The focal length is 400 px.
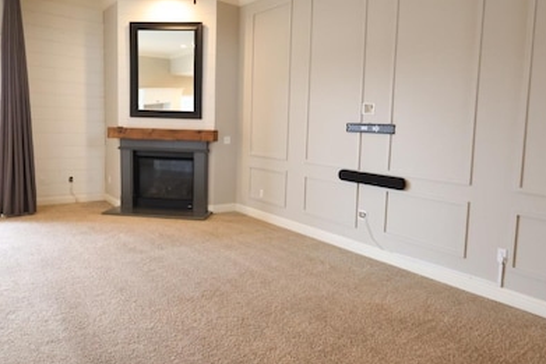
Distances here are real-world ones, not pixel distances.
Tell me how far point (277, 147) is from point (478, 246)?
2731 mm

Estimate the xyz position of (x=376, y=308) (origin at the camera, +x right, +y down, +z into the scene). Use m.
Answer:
(0.76, 0.93, 2.98)

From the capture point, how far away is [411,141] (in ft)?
12.1

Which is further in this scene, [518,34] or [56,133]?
[56,133]

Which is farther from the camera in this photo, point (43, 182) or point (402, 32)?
point (43, 182)

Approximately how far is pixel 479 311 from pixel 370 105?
2.11m

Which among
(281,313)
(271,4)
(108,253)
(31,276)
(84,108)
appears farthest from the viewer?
(84,108)

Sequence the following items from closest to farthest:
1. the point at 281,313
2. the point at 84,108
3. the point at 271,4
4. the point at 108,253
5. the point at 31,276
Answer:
1. the point at 281,313
2. the point at 31,276
3. the point at 108,253
4. the point at 271,4
5. the point at 84,108

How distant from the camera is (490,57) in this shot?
3073mm

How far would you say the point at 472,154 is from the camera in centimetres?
324

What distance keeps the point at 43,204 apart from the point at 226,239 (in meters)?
3.23

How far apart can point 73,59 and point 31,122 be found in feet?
3.92

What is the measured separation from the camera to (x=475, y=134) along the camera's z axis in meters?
3.21

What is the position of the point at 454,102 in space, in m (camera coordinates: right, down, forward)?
(1.54, -0.68, 3.34)

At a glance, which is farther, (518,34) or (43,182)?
(43,182)

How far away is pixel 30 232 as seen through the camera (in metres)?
4.67

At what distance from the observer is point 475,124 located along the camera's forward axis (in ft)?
10.5

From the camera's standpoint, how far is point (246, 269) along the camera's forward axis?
368 cm

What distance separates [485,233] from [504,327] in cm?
75

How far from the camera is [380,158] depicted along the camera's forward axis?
13.1ft

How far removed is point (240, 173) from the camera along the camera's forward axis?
19.4 ft

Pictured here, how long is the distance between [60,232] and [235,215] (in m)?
2.20

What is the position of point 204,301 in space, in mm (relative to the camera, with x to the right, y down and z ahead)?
(-506, 884, 3012)
